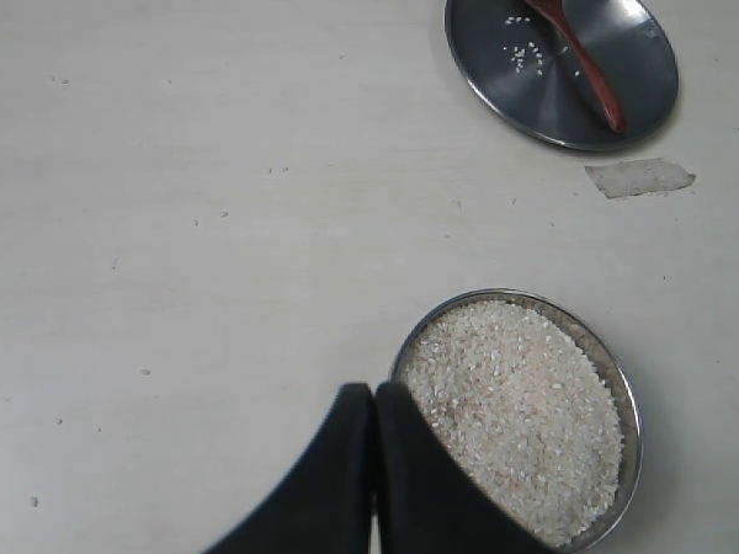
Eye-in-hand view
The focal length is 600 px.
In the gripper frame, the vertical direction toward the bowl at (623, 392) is down.
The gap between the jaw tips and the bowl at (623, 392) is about 26.9 centimetres.
